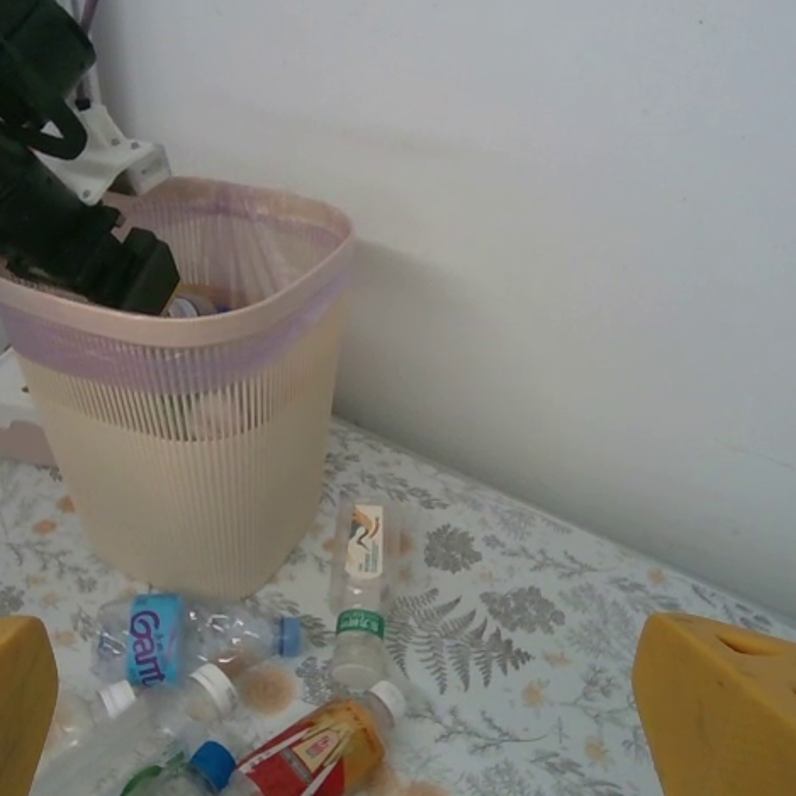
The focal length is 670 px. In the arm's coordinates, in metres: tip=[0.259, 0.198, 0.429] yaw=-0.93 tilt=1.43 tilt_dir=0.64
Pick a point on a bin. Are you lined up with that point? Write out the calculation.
Bin: pixel (187, 425)
Where the gripper would land if lowered straight down: below the image
Error right in the image ≈ -0.099 m
Error up in the image ≈ 0.311 m
Image right, in the arm's axes = (cos(yaw), sin(yaw)) = (cos(-0.93), sin(-0.93)) = (0.598, -0.802)
Image up, in the arm's axes = (-sin(yaw), cos(yaw)) = (0.802, 0.598)
Move = error right × image right + error up × image up = -0.099 × (0.598, -0.802) + 0.311 × (0.802, 0.598) = (0.190, 0.265) m
New position = tip + move = (0.259, 0.198) + (0.190, 0.265) = (0.449, 0.463) m
Length of the move = √(0.190² + 0.265²) = 0.326 m
Lined up (within 0.02 m)? 0.326 ≥ 0.02, so no
